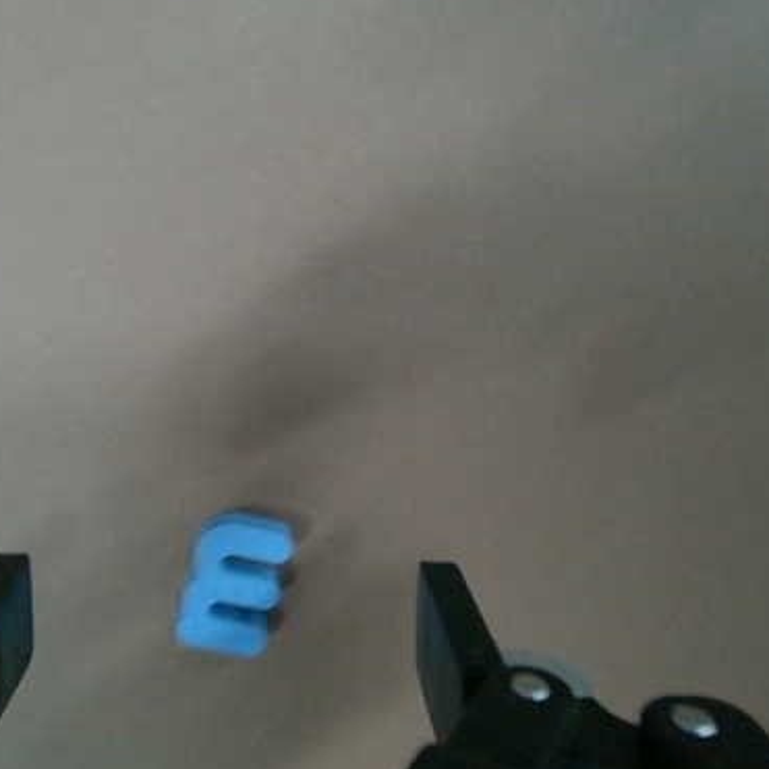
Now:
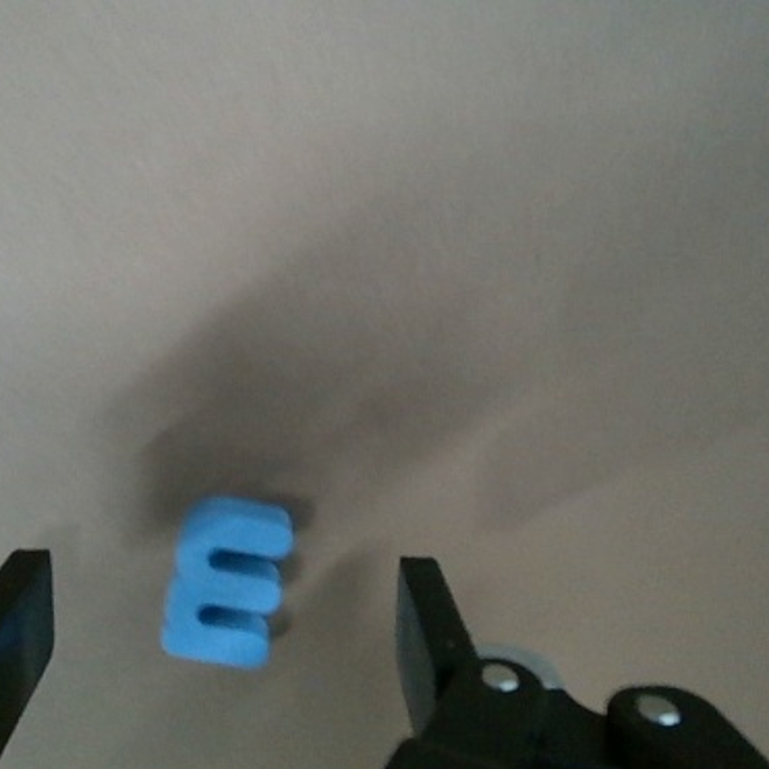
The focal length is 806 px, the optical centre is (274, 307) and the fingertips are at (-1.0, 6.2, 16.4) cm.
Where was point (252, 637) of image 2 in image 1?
[259, 631]
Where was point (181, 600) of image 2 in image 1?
[186, 596]
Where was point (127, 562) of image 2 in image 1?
[129, 561]
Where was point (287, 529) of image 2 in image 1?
[286, 537]
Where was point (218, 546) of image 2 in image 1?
[225, 550]
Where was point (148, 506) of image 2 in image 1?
[150, 512]
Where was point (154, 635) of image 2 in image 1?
[157, 627]
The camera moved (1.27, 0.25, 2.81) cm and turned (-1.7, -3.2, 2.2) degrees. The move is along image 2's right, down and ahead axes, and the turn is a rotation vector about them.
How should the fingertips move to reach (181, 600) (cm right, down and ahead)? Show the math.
In image 1: (186, 596)
Lens distortion: small
With the camera's turn undone = (186, 596) rotated by (1.7, 3.2, -2.2) degrees = (242, 570)
Shift in x = 242 - 181 = 61 px
Pixels from centre = 242 - 274 = -32 px
Depth = (focal length * move right - pixels from centre * move ahead) / shift = (806 * 1.27 - (-32) * 2.81) / 61 = (1023.62 - (-89.92)) / 61 = 1113.54 / 61 = 18.3 cm
Right of the camera = (x - centre x) * depth / focal length = (181 - 274) * 18.3 / 806 = -2.1 cm
Down from the camera = (y - centre y) * depth / focal length = (600 - 307) * 18.3 / 806 = 6.7 cm
Offset = (right, down, depth) - fingertips = (-2.1, 6.7, 18.3) - (-1.0, 6.2, 16.4) = (-1.1, 0.5, 1.9) cm
Between the fingers? no
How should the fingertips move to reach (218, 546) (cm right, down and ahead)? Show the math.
In image 1: (225, 550)
Lens distortion: small
With the camera's turn undone = (225, 550) rotated by (1.7, 3.2, -2.2) degrees = (279, 525)
Shift in x = 279 - 218 = 61 px
Pixels from centre = 279 - 274 = 5 px
Depth = (focal length * move right - pixels from centre * move ahead) / shift = (806 * 1.27 - 5 * 2.81) / 61 = (1023.62 - 14.05) / 61 = 1009.57 / 61 = 16.6 cm
Right of the camera = (x - centre x) * depth / focal length = (218 - 274) * 16.6 / 806 = -1.2 cm
Down from the camera = (y - centre y) * depth / focal length = (546 - 307) * 16.6 / 806 = 4.9 cm
Offset = (right, down, depth) - fingertips = (-1.2, 4.9, 16.6) - (-1.0, 6.2, 16.4) = (-0.2, -1.3, 0.2) cm
Between the fingers? maybe
